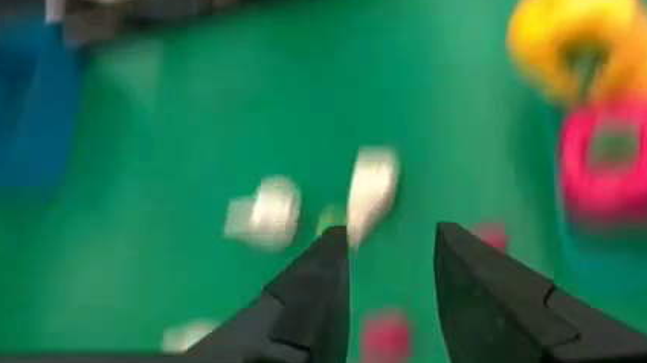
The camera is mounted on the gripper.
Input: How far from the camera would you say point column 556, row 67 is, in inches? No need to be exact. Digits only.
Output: 12
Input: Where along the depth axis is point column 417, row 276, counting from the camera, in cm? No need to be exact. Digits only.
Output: 38
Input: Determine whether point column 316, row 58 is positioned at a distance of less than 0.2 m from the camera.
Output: Nope
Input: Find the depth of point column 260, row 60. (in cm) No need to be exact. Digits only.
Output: 53
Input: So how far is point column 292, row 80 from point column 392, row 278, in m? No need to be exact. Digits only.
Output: 0.23
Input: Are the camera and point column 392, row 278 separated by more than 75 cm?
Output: Nope
